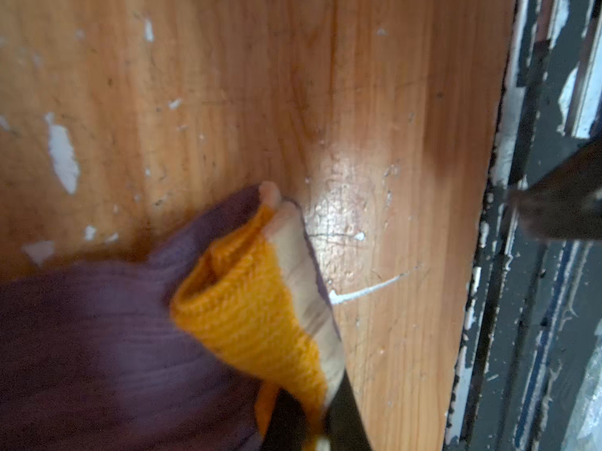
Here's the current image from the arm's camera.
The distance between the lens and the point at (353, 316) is 0.106 m.
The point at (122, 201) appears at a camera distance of 0.072 m.
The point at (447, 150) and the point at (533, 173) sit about 0.057 m from each other.
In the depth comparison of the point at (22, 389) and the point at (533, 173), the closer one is the point at (22, 389).
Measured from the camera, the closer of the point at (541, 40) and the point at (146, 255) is the point at (146, 255).
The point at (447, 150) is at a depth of 0.097 m.
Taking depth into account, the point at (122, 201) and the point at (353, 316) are 0.085 m apart.
